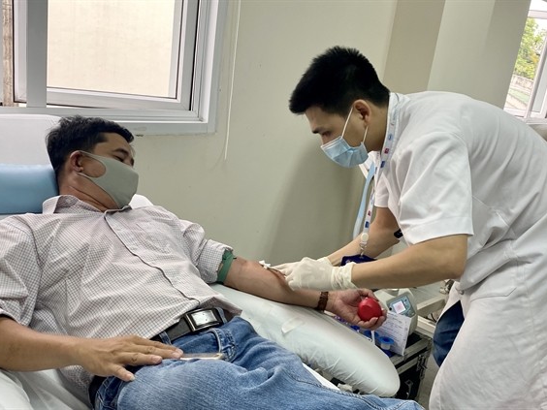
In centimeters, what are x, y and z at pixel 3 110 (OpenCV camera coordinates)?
(-91, -32, 163)

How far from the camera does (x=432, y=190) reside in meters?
1.20

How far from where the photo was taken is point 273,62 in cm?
238

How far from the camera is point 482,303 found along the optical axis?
4.64 ft

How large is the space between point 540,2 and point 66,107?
455 centimetres

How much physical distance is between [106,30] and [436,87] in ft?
6.13

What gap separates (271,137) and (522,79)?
3.67 metres

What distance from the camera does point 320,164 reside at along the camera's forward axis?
112 inches

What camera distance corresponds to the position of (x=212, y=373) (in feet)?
3.32

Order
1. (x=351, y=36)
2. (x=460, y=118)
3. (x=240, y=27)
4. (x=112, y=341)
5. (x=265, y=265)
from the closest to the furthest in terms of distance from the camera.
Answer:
(x=112, y=341)
(x=460, y=118)
(x=265, y=265)
(x=240, y=27)
(x=351, y=36)

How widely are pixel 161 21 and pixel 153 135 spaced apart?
0.61m

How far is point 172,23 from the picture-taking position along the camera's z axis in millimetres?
2242

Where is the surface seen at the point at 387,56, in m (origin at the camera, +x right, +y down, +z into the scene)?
(0.69, -0.90, 2.97)

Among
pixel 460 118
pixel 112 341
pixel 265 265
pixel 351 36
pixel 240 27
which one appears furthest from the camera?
pixel 351 36

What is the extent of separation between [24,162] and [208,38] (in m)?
1.02

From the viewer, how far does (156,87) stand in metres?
2.33

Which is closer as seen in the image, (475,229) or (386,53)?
(475,229)

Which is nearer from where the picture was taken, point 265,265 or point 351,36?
point 265,265

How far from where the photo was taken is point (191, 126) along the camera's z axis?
2.12m

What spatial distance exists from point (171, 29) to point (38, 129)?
3.15 feet

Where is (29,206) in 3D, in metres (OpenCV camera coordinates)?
(-0.69, 0.01, 1.38)

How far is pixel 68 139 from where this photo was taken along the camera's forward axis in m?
1.42

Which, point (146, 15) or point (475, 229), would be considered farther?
point (146, 15)
